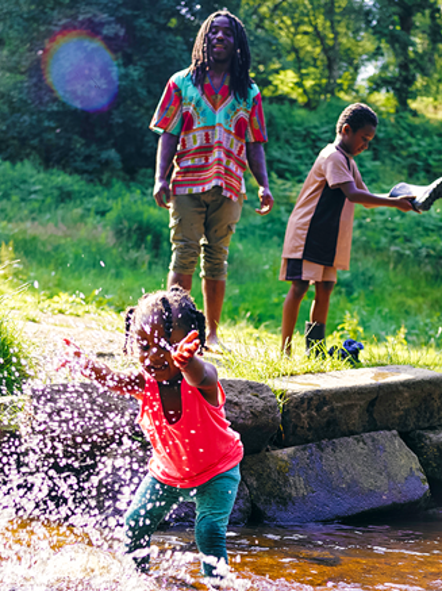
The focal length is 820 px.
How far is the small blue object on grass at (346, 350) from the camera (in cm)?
564.1
